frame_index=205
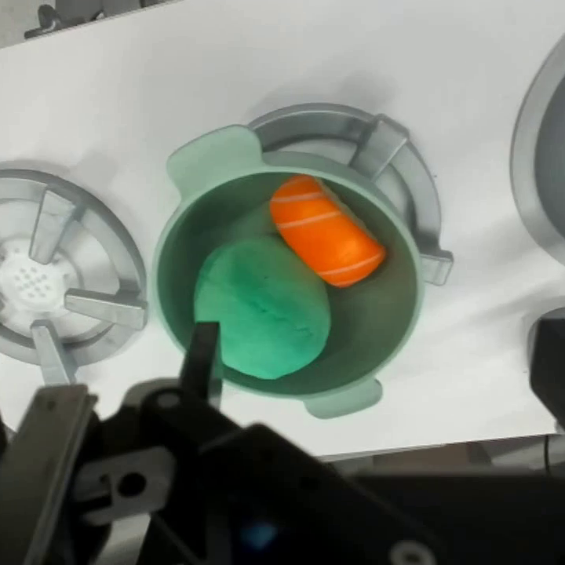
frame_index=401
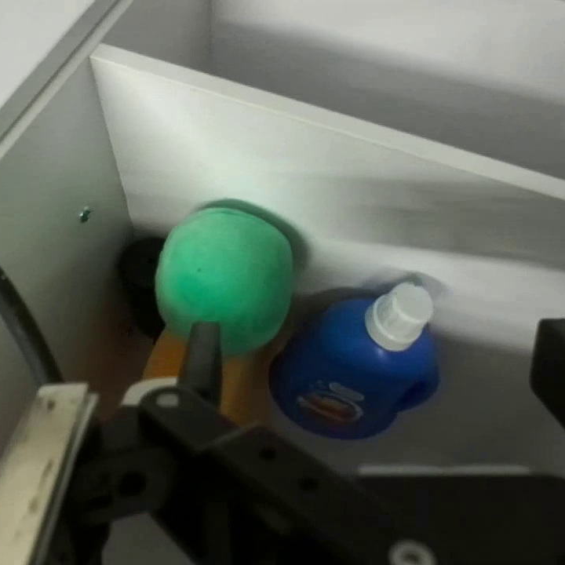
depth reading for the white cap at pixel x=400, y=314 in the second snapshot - 9.5 in
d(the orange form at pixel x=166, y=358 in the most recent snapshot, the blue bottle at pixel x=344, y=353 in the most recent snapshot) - 3.4 in
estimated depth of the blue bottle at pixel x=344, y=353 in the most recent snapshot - 10.7 in
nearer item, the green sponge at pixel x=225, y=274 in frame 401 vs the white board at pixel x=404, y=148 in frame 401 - the white board
